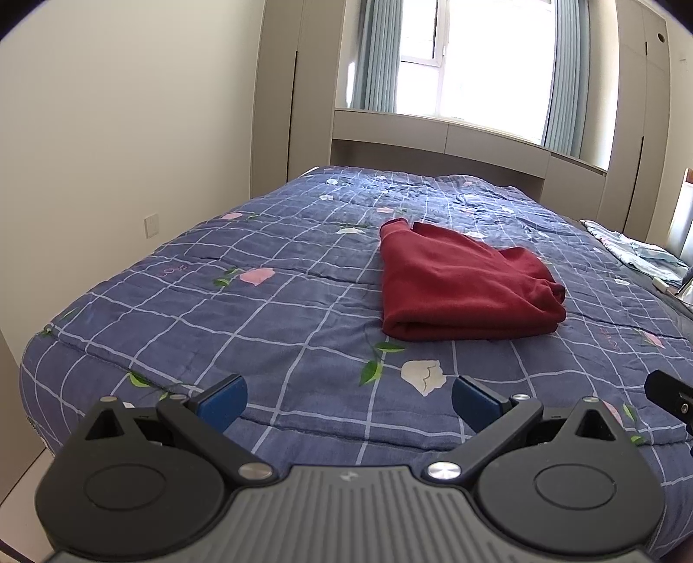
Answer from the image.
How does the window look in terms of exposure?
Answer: The window is overexposed, so its panes look almost pure white.
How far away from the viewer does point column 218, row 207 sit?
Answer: 168.0 cm
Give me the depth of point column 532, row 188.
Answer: 172.4 cm
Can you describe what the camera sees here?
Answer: A gripper with two dark fingers is in front of a bed covered with a blue patterned quilt, and a folded dark red cloth item lies on the bed. Behind the bed is a bright window with blue-grey curtains, with tall pale cabinets on both sides. A plain cream wall is on the left.
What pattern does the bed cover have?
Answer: It has white grid lines with scattered flowers and green leaves.
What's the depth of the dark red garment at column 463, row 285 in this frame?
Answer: 32.7 cm
